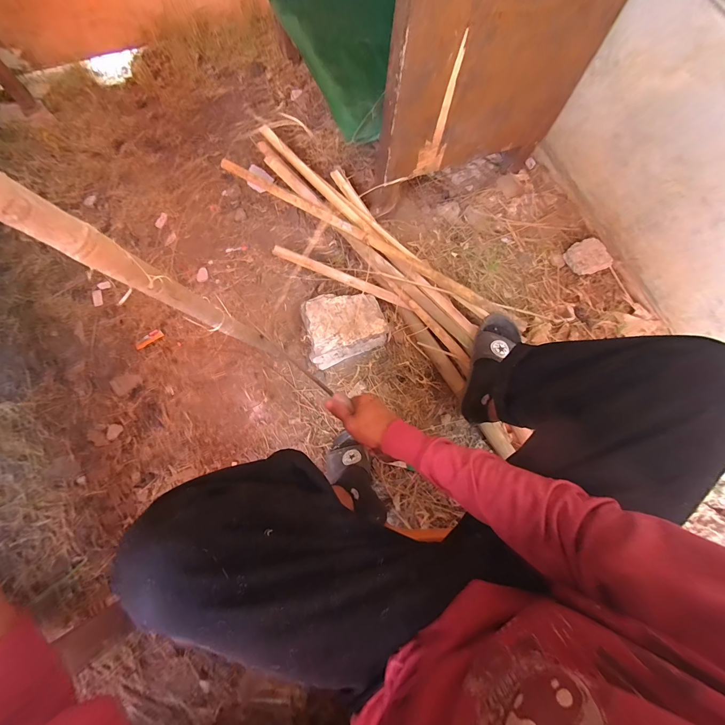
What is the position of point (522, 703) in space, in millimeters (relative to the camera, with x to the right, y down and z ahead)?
(101, 214, 203)

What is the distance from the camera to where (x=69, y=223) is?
211mm

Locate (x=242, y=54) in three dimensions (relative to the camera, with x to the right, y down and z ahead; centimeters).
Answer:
(-43.5, -111.1, 116.9)

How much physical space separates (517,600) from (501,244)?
887 mm

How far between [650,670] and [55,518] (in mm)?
1035

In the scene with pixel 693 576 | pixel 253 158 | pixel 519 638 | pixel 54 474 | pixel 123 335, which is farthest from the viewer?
pixel 253 158

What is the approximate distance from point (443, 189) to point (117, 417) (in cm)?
118.0

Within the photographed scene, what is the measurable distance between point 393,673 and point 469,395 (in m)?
0.503

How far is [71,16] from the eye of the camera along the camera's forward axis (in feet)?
3.644

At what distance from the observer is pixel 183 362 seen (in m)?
0.873

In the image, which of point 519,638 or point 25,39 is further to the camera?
point 25,39

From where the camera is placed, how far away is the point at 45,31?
111.7 centimetres

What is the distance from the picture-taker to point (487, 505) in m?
0.356

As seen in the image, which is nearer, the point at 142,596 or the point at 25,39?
the point at 142,596

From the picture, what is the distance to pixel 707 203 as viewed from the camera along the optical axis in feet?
2.261

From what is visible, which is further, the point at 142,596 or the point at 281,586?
the point at 281,586

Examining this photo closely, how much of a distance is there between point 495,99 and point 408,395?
73.6cm

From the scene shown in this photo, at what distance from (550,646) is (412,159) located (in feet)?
2.982

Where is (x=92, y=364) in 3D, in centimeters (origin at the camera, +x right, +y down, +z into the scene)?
(-71.8, 0.6, 86.2)

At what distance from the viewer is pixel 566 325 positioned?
0.871 metres

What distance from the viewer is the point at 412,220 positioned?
1.012 metres

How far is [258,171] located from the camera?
1032 millimetres

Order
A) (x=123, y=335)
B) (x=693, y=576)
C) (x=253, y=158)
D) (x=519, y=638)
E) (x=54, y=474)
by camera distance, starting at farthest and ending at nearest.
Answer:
(x=253, y=158) → (x=123, y=335) → (x=54, y=474) → (x=519, y=638) → (x=693, y=576)
